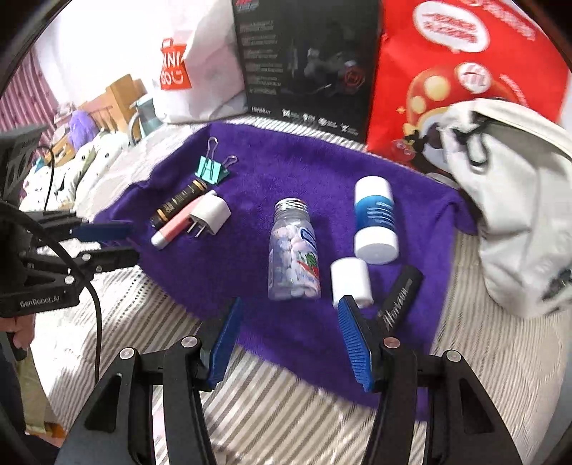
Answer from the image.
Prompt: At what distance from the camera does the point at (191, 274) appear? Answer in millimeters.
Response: Approx. 188mm

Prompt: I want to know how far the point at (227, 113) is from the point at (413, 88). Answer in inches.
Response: Approx. 12.1in

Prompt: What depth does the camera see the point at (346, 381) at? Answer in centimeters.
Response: Approx. 13.2cm

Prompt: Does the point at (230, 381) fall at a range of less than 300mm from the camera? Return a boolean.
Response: True

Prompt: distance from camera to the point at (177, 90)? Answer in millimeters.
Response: Approx. 269mm

